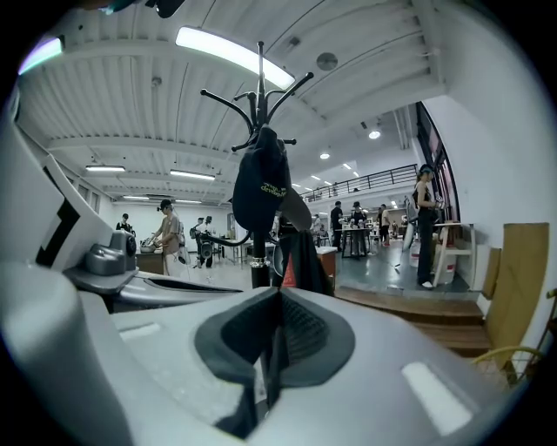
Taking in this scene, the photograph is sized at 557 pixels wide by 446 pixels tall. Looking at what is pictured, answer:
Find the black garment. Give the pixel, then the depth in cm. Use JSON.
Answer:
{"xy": [303, 260], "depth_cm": 23.3}

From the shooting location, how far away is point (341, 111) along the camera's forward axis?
62.32 inches

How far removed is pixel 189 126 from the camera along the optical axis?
171.2 cm

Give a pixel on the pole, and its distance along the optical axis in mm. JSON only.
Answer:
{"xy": [258, 261], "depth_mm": 323}

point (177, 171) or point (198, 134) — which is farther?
point (177, 171)

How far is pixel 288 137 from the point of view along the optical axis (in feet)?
7.589

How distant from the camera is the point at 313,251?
0.247m

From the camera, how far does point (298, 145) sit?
2447mm

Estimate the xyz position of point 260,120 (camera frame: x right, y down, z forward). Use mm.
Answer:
(-56, -298, 330)

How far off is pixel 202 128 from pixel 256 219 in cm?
261.6

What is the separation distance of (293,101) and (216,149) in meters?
1.952

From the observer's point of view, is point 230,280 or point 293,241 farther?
point 230,280

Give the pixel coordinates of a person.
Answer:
(426, 226)

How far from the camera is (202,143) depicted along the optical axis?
2.246m

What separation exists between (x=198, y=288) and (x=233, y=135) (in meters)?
2.794

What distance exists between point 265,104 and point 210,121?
2150mm

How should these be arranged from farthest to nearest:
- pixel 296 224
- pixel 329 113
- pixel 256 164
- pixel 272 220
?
pixel 329 113 > pixel 296 224 > pixel 272 220 > pixel 256 164

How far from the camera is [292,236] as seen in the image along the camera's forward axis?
26.7cm

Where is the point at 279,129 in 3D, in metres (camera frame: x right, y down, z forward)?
(0.003, -1.664, 2.087)

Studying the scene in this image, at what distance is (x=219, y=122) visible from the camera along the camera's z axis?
5.847 feet
